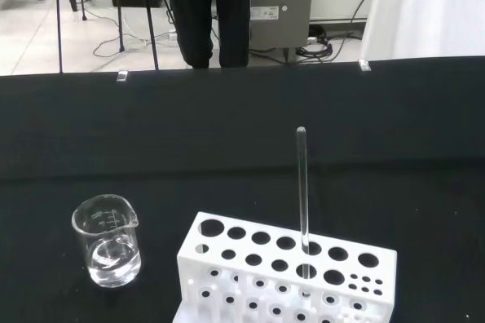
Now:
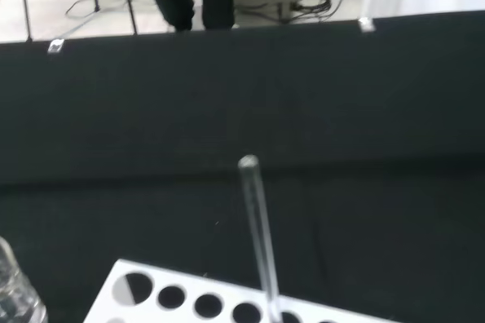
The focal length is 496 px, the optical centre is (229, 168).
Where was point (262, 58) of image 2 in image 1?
[282, 89]
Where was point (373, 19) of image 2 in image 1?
[369, 62]
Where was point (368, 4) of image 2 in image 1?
[366, 50]
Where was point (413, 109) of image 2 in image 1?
[398, 128]
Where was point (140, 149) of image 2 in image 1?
[194, 152]
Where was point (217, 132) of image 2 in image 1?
[251, 142]
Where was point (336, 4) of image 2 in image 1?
[336, 50]
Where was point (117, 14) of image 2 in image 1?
[140, 54]
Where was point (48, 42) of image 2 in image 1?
[114, 72]
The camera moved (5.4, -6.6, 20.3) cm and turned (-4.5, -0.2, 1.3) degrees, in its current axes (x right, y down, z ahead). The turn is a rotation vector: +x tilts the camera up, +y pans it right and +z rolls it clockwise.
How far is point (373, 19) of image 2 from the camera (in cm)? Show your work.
In image 1: (369, 62)
Lens distortion: small
With the camera's turn undone = (369, 62) rotated by (4.5, 0.2, -1.3) degrees = (371, 17)
Shift in x = 371 - 373 = -2 px, too small to triangulate
Depth ≈ 80.8 cm
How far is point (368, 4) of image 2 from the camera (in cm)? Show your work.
In image 1: (366, 50)
Lens distortion: small
With the camera's turn undone = (366, 50) rotated by (4.5, 0.2, -1.3) degrees = (368, 5)
Shift in y = 5 - 4 = 1 px, too small to triangulate
Depth ≈ 172.5 cm
